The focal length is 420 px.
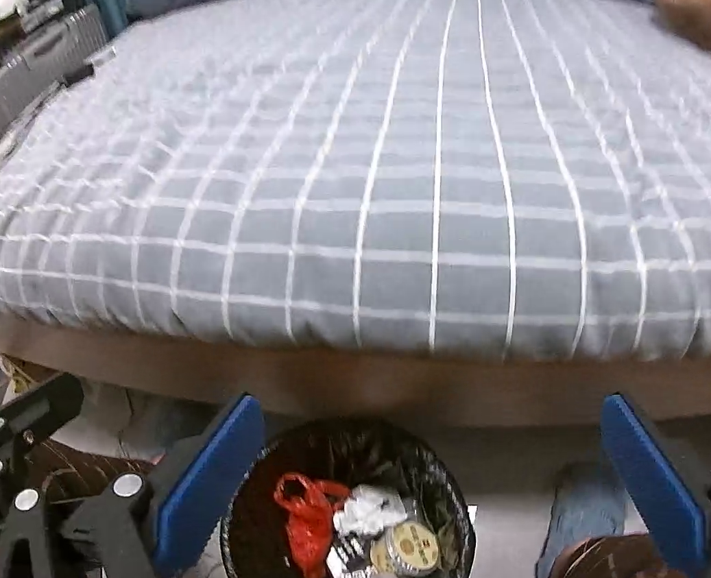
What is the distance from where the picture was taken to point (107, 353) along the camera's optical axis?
46.0 cm

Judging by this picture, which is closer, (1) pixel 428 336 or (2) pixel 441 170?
(1) pixel 428 336

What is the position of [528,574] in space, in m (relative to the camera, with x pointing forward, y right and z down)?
(0.513, 0.248, 0.457)

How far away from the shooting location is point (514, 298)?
0.824 feet

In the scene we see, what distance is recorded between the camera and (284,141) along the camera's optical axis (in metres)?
0.368

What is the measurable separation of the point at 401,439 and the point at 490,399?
11.9 centimetres

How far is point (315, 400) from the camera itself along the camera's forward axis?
1.431 feet

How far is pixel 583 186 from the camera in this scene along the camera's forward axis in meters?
0.273

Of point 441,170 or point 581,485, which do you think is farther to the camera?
point 581,485

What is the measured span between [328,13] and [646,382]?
29.93 inches

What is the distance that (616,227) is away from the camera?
0.252 m

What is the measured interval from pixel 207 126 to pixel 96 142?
0.578 feet

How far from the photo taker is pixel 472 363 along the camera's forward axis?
1.063 ft

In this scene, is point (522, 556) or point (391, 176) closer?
point (391, 176)

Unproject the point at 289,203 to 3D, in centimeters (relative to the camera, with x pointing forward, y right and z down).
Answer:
(30.6, -5.0, -6.2)

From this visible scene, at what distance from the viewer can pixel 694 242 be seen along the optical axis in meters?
0.236

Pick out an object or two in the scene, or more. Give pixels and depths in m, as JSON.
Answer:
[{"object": "bin", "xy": [460, 521], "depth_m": 0.379}]

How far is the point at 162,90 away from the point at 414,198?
453 millimetres
